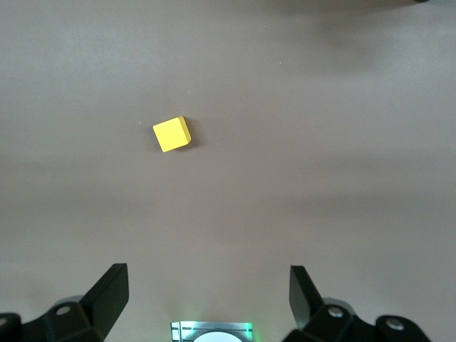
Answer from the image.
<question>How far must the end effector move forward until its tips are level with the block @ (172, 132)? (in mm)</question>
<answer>334 millimeters</answer>
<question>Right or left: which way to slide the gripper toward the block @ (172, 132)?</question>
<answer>Left</answer>
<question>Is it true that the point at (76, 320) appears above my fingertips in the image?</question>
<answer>No</answer>
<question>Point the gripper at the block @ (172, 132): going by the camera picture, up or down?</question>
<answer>Up</answer>
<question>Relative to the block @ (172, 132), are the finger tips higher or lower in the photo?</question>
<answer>Lower</answer>
